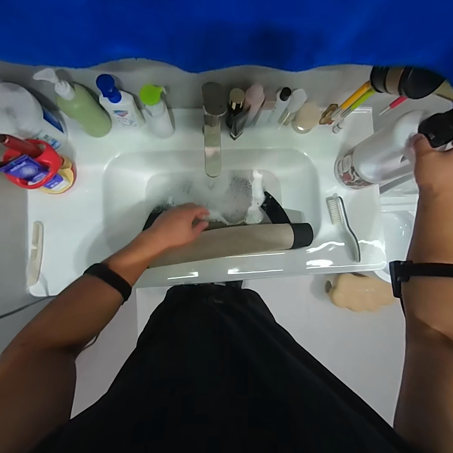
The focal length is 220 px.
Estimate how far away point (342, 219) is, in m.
0.613
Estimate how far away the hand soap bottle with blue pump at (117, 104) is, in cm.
53.8
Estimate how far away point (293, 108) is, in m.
0.582
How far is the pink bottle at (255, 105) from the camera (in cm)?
57.6
